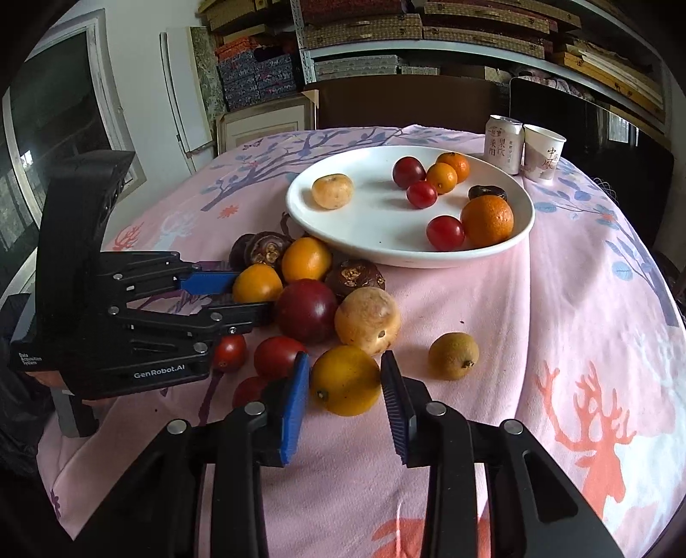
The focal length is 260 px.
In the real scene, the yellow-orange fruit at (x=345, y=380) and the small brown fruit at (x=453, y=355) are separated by 6 cm, point to point.
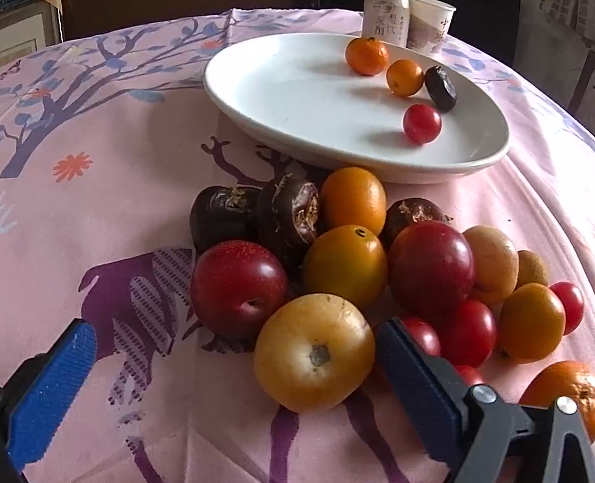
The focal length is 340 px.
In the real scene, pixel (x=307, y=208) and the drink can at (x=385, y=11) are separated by 37 cm, point to point.
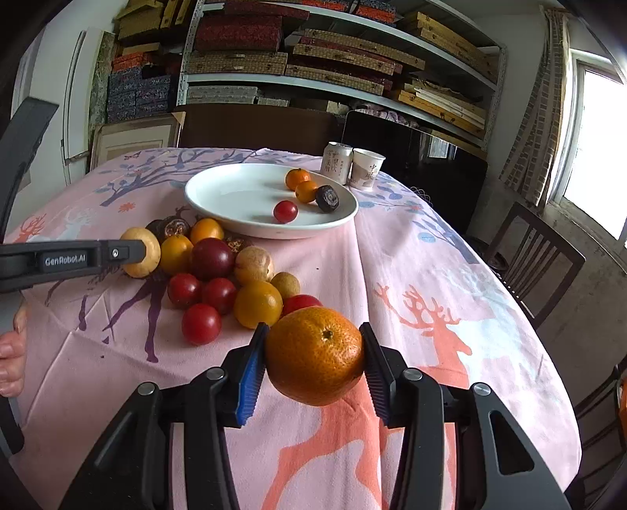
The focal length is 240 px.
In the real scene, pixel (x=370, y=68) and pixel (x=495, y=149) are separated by 96 cm, point to point.
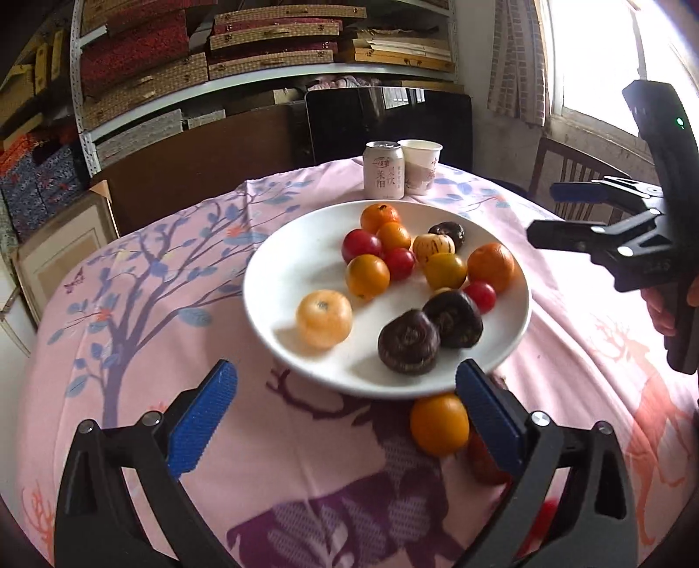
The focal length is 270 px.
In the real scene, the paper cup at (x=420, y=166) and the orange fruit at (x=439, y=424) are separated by 37 cm, point to point.
